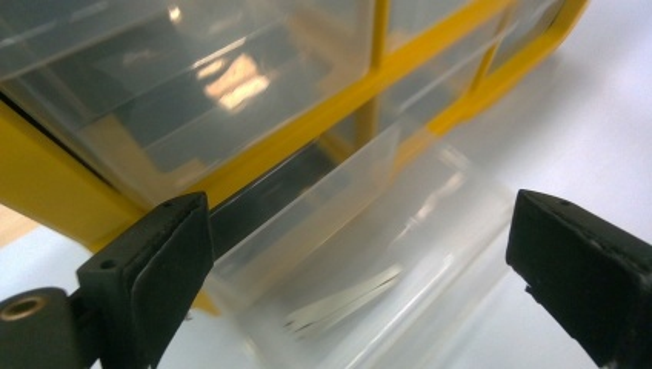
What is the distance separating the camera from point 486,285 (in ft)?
0.72

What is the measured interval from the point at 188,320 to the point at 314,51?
7.29 inches

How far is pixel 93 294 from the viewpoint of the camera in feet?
0.19

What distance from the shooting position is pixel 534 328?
0.21 m

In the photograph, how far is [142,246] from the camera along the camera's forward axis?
65 millimetres

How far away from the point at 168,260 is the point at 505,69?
0.30 meters

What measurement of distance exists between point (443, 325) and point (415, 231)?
0.209 feet

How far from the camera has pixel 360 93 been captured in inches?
6.04

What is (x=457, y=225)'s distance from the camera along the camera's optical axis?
241mm

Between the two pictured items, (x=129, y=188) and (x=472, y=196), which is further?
(x=472, y=196)

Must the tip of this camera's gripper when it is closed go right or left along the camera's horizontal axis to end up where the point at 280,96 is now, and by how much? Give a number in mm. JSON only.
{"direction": "left", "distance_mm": 27}

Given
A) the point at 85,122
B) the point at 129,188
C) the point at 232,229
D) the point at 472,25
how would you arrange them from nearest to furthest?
the point at 85,122 → the point at 129,188 → the point at 472,25 → the point at 232,229

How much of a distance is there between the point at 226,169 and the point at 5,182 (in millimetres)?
65

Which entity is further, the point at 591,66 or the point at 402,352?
the point at 591,66

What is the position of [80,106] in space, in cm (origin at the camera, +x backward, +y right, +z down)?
(-8.5, -6.3, -2.0)

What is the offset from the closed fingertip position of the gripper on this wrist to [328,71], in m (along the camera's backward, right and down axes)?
(-0.026, -0.009, -0.055)

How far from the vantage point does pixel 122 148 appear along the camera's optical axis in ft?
0.33

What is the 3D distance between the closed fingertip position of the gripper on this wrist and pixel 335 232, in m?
0.13

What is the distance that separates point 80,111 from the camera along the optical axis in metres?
0.09

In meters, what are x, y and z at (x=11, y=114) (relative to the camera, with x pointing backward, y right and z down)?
(-0.074, -0.070, -0.016)

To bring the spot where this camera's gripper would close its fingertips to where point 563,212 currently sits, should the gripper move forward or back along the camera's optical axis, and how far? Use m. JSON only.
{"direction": "back", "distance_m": 0.035}

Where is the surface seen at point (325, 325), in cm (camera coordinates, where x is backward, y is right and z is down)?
(-21.1, -0.1, 8.9)

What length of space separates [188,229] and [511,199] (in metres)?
0.24

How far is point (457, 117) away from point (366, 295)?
0.503 ft

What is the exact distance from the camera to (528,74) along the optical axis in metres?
0.31

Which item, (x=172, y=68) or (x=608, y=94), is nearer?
(x=172, y=68)

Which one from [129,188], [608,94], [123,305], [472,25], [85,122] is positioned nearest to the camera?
[123,305]
